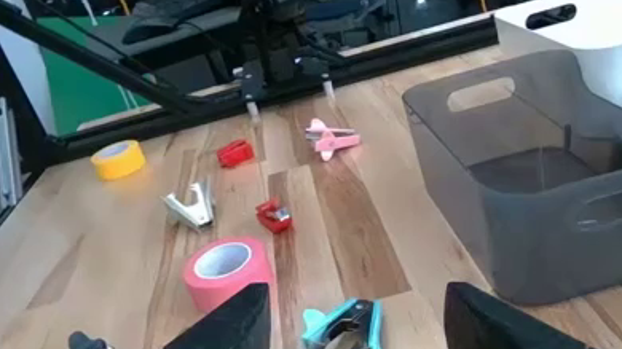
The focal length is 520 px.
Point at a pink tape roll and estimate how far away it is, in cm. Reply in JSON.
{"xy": [230, 266], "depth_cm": 38.4}
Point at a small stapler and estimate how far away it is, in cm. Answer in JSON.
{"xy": [354, 317], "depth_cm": 30.6}
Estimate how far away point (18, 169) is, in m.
0.674
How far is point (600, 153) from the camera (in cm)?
38.9
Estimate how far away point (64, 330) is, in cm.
38.7
